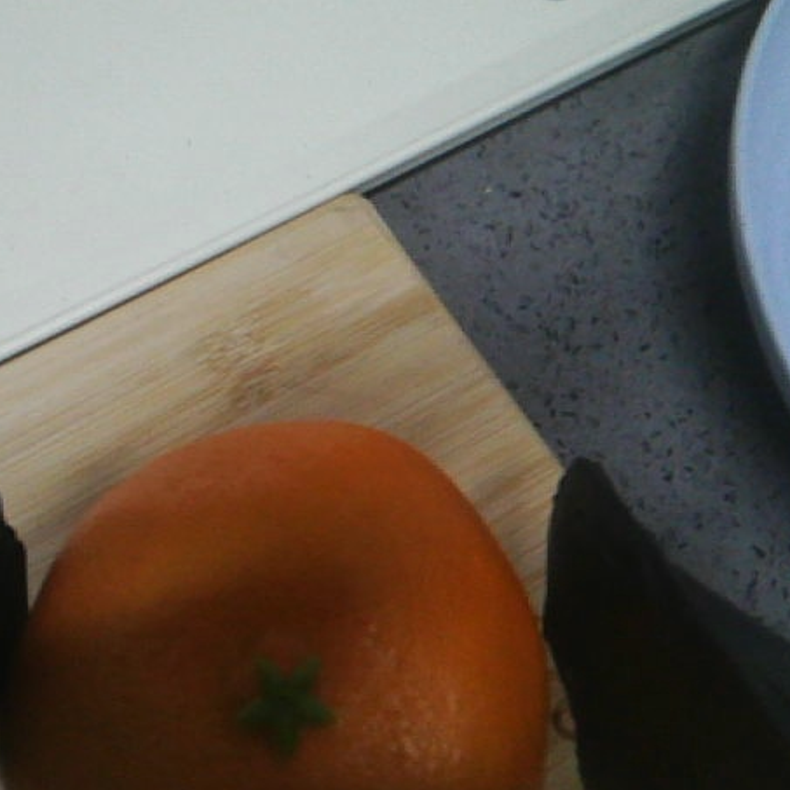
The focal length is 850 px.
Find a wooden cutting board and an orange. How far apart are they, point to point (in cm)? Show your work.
Wooden cutting board: at (313, 323), depth ≈ 17.9 cm
Orange: at (281, 637), depth ≈ 9.5 cm
Difference in the image plane ≈ 4.0 cm
Depth difference = 17.9 − 9.5 = 8.4 cm
Total distance = √(difference in the image plane² + depth difference²) = √(4.0² + 8.4²) = 9.3 cm
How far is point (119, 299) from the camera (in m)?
0.181
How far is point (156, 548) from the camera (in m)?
0.103
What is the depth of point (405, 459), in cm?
11.6
